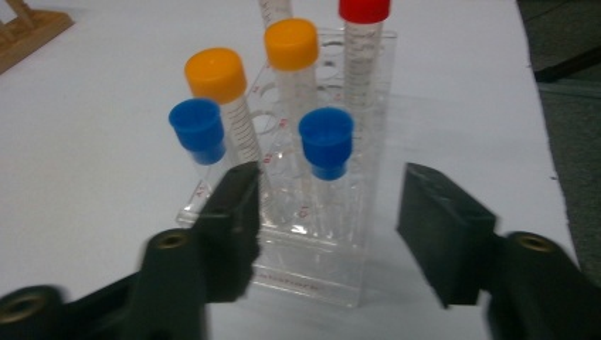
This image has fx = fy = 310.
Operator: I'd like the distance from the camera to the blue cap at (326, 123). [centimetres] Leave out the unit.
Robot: 9.3
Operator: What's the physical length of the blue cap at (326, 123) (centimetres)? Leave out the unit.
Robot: 2.4
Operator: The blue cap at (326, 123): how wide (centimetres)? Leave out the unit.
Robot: 1.5
